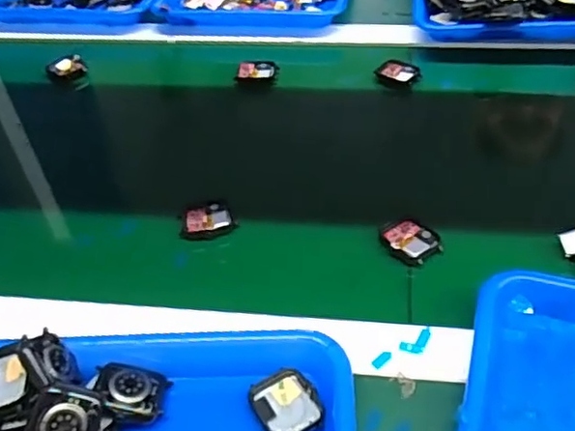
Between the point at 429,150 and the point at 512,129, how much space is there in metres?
0.447

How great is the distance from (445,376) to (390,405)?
0.135ft

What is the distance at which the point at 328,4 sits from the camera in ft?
2.493

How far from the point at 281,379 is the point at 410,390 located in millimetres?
83

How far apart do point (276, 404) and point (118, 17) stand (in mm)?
576

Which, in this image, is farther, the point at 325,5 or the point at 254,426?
the point at 325,5

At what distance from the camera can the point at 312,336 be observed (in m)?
0.392

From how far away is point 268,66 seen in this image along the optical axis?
0.675 m

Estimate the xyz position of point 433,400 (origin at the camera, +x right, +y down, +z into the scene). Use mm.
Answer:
(93, 117, 388)

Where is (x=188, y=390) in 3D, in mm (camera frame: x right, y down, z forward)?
(-63, 112, 400)

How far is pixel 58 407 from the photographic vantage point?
1.176 feet

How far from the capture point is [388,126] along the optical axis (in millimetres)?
646

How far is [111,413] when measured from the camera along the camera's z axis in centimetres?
38.0

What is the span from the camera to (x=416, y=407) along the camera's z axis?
15.24 inches

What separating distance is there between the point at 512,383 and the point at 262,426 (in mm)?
161

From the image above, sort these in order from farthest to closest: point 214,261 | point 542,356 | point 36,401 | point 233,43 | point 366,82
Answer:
point 233,43 > point 366,82 > point 214,261 > point 542,356 > point 36,401

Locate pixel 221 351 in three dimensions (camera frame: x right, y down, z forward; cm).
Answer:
(-4.2, 8.7, 39.6)

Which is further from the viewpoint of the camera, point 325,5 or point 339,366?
point 325,5

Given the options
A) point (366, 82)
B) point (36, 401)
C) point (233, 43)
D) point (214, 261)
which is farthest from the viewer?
point (233, 43)

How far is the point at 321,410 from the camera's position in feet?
1.247

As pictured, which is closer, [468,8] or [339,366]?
[339,366]

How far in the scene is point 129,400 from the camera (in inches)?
15.09

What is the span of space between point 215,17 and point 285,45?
11.2 centimetres
